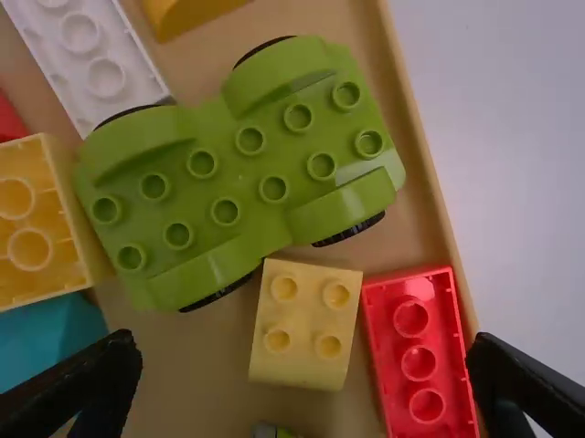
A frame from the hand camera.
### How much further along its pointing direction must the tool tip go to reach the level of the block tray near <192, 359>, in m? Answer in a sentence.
The axial distance from the jaws to the block tray near <192, 359> is 0.027 m.

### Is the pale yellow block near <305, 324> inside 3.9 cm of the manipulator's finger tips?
yes

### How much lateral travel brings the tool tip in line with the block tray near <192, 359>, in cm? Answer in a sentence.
To line the gripper up with the block tray near <192, 359>, it needs to move 4.1 cm to the left.

